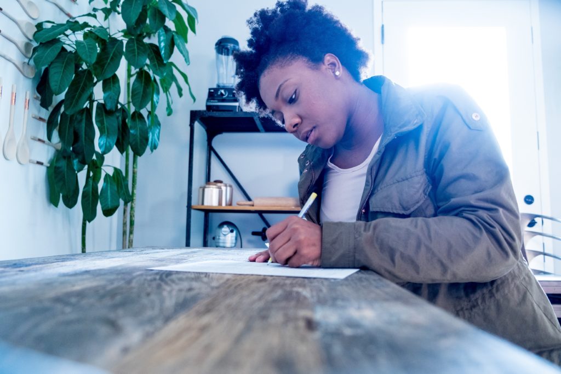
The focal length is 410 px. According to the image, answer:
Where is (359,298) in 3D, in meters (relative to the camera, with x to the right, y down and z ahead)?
(0.07, 0.10, 0.36)

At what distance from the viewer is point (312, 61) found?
1.05 m

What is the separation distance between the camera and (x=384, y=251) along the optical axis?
2.08 ft

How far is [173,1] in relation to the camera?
7.11 ft

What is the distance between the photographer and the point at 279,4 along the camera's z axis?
1.19m

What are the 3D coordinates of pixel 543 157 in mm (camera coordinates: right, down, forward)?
(1714, -189, 2689)

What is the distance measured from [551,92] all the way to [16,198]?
3225mm

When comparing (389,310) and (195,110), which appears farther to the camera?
(195,110)

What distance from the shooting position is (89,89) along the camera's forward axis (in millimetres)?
1975

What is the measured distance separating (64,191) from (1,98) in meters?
0.49

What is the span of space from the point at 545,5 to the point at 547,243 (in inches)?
64.1

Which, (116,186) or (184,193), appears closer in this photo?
(116,186)

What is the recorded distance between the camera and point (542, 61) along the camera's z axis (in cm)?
280

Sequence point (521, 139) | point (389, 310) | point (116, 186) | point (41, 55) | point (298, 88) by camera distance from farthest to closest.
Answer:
1. point (521, 139)
2. point (116, 186)
3. point (41, 55)
4. point (298, 88)
5. point (389, 310)

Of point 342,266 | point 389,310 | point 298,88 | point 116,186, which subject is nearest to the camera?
point 389,310

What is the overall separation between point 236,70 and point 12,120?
114 centimetres

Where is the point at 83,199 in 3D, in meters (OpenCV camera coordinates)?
(-1.02, 0.07, 2.13)

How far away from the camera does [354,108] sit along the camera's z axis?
1.08 m

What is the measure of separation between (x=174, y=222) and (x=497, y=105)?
7.57 feet

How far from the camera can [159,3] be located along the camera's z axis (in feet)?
6.64

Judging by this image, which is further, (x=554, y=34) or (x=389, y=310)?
(x=554, y=34)

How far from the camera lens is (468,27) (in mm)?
2811

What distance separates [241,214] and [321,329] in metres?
2.54
